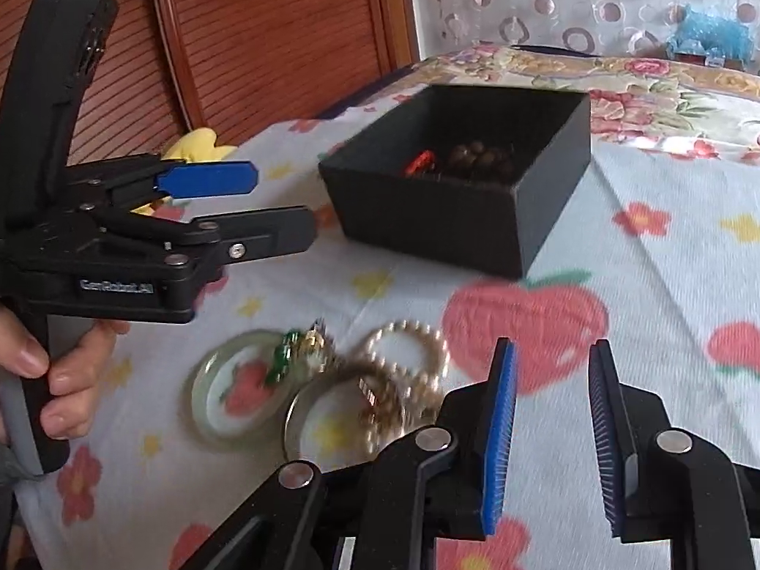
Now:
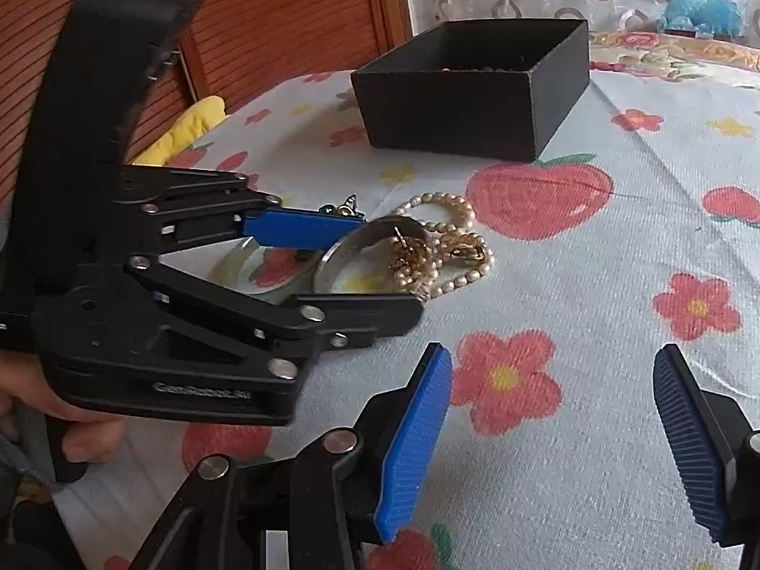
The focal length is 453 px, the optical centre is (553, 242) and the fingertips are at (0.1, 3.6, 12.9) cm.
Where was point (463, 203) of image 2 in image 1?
[439, 339]
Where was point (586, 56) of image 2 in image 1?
[587, 126]
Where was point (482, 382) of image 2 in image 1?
[453, 569]
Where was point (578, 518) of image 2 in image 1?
out of view
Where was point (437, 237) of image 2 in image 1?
[408, 390]
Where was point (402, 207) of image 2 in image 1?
[373, 337]
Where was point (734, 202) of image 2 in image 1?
[744, 344]
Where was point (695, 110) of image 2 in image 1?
[708, 203]
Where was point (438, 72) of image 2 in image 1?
[412, 178]
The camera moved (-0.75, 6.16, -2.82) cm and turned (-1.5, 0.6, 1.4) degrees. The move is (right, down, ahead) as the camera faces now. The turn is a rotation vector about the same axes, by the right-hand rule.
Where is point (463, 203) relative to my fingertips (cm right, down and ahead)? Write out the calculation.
Match in image 1: (439, 339)
Lens distortion: small
With the camera's turn undone = (439, 339) rotated by (1.5, -0.6, -1.4) degrees = (437, 330)
Disparity in y = 330 - 203 = 127 px
Pixels from centre = 330 - 242 = 88 px
Depth = (focal length * move down - pixels from centre * move ahead) / disparity = (453 * 6.16 - 88 * (-2.82)) / 127 = (2790.48 - (-248.16)) / 127 = 3038.64 / 127 = 23.9 cm
Right of the camera = (x - centre x) * depth / focal length = (463 - 553) * 23.9 / 453 = -4.7 cm
Down from the camera = (y - centre y) * depth / focal length = (203 - 242) * 23.9 / 453 = -2.1 cm
From the fingertips = (right, down, depth) - fingertips = (-4.7, -2.1, 23.9) - (0.1, 3.6, 12.9) = (-4.8, -5.7, 11.0) cm
If I closed now, would that point be between the fingertips? no
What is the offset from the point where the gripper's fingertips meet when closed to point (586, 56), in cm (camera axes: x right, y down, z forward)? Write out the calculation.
Match in image 1: (587, 126)
Lens distortion: too large to triangulate
Depth by eye ~ 32.4 cm
Right of the camera ~ 2.5 cm
Down from the camera ~ -14.2 cm
From the fingertips = (right, down, depth) - fingertips = (2.5, -14.2, 32.4) - (0.1, 3.6, 12.9) = (2.4, -17.8, 19.5) cm
If I closed now, would that point be between the fingertips? no
